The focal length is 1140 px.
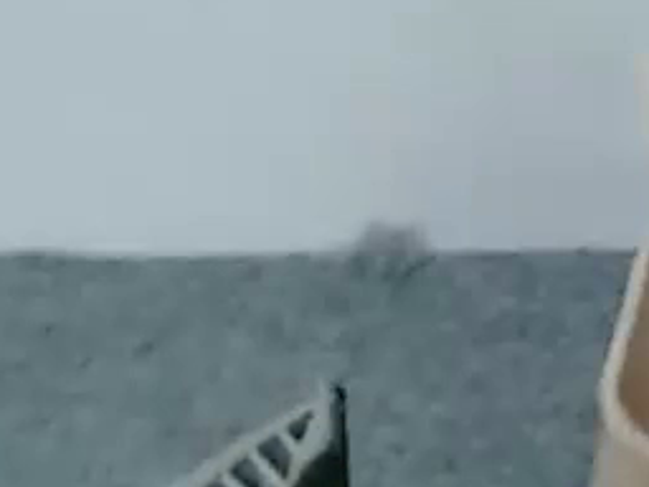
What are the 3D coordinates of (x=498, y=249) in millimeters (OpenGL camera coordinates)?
(80, -3, -525)

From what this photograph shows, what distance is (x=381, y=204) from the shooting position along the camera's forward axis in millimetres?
517

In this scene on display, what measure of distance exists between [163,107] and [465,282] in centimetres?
14.6

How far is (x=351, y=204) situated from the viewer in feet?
1.70

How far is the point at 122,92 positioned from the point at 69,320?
0.320 ft

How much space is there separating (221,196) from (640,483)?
30.4 cm

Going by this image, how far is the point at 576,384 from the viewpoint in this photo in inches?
17.61

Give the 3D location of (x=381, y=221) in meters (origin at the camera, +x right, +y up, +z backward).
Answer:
(0.026, 0.010, -0.525)

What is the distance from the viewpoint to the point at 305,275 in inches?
19.91

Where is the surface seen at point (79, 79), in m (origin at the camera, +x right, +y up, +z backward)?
(-0.097, 0.066, -0.475)

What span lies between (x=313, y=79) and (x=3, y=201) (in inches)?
5.92

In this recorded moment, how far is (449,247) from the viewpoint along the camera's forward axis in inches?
20.82

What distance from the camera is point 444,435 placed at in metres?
0.43

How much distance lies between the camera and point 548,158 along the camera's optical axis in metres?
0.50

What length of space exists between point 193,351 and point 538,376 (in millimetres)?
141

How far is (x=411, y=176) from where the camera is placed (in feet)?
1.66

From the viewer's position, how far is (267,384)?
18.17 inches

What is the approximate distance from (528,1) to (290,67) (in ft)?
0.33
